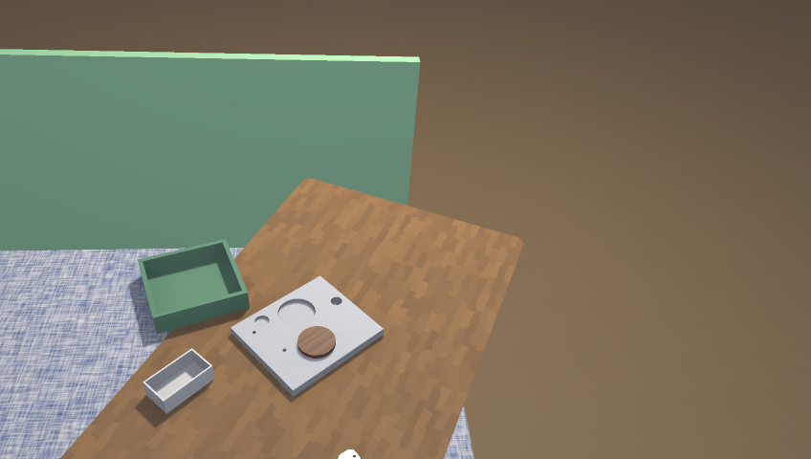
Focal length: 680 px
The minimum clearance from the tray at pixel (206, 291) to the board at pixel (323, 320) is 2 centimeters.
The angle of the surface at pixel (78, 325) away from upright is 90°.
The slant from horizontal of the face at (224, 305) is 90°.
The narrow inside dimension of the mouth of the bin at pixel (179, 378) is 3 centimeters.
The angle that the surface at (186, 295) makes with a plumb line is 90°.
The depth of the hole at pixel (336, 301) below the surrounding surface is 1 centimeter.
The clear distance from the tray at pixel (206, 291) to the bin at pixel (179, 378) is 6 centimeters.
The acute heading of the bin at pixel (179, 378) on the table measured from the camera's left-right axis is 50°.
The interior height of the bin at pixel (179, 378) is 2 centimeters.
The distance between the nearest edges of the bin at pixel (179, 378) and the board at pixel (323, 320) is 5 centimeters.
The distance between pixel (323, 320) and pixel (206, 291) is 17 centimeters.
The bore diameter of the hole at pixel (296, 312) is 5 centimeters.
